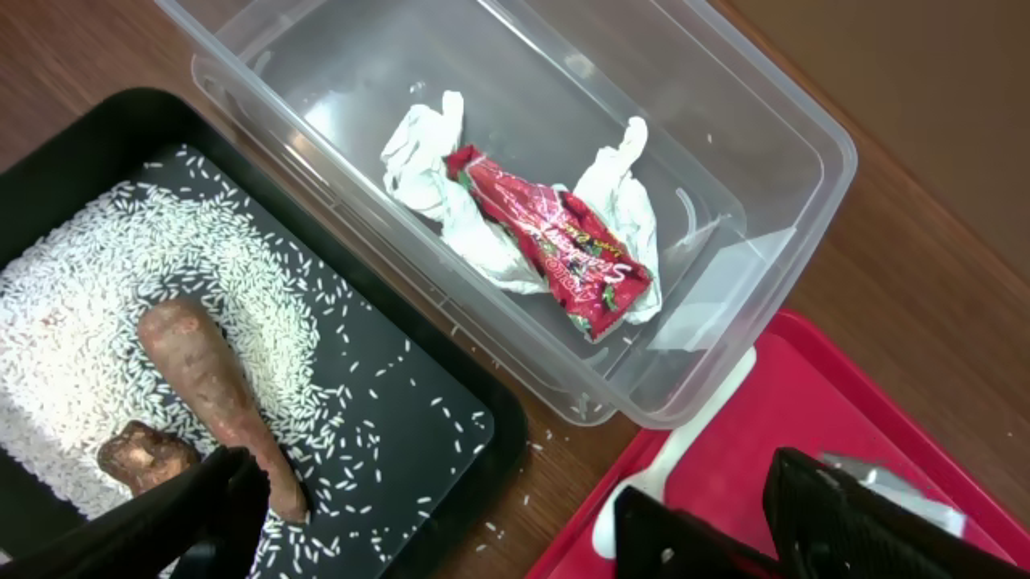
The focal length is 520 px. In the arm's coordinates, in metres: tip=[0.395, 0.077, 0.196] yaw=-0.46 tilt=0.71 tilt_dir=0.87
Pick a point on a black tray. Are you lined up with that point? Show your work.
Black tray: at (485, 435)
Where the gripper would land if it went straight down: (438, 435)
Gap right in the picture ≈ 0.027 m
Gap up in the picture ≈ 0.000 m
Picture right, in the arm's axes = (cos(yaw), sin(yaw)) = (cos(-0.46), sin(-0.46)) = (0.896, -0.444)
Picture up, in the arm's axes = (-sin(yaw), cos(yaw)) = (0.444, 0.896)
Move = gap right * picture right + gap up * picture up = 0.027 * (0.896, -0.444) + 0.000 * (0.444, 0.896) = (0.024, -0.012) m
New position = tip + move = (0.395, 0.077) + (0.024, -0.012) = (0.419, 0.065) m
Length of the move = sqrt(0.024^2 + (-0.012)^2) = 0.027 m
Lined up (within 0.02 m)? 0.027 >= 0.02, so no
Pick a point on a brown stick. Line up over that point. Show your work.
Brown stick: at (211, 378)
Where the gripper would land if it went straight down: (438, 435)
Gap right in the picture ≈ -0.111 m
Gap up in the picture ≈ 0.026 m
Picture right, in the arm's axes = (cos(yaw), sin(yaw)) = (cos(-0.46), sin(-0.46)) = (0.896, -0.444)
Picture up, in the arm's axes = (-sin(yaw), cos(yaw)) = (0.444, 0.896)
Move = gap right * picture right + gap up * picture up = -0.111 * (0.896, -0.444) + 0.026 * (0.444, 0.896) = (-0.088, 0.073) m
New position = tip + move = (0.395, 0.077) + (-0.088, 0.073) = (0.307, 0.150) m
Length of the move = sqrt((-0.088)^2 + 0.073^2) = 0.114 m
Lined up before moving (within 0.02 m)? 0.114 >= 0.02, so no
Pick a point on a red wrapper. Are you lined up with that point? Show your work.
Red wrapper: at (556, 242)
Where the gripper would land if it went straight down: (438, 435)
Gap right in the picture ≈ 0.060 m
Gap up in the picture ≈ 0.108 m
Picture right, in the arm's axes = (cos(yaw), sin(yaw)) = (cos(-0.46), sin(-0.46)) = (0.896, -0.444)
Picture up, in the arm's axes = (-sin(yaw), cos(yaw)) = (0.444, 0.896)
Move = gap right * picture right + gap up * picture up = 0.060 * (0.896, -0.444) + 0.108 * (0.444, 0.896) = (0.102, 0.070) m
New position = tip + move = (0.395, 0.077) + (0.102, 0.070) = (0.497, 0.147) m
Length of the move = sqrt(0.102^2 + 0.070^2) = 0.124 m
Lined up (within 0.02 m)? 0.124 >= 0.02, so no
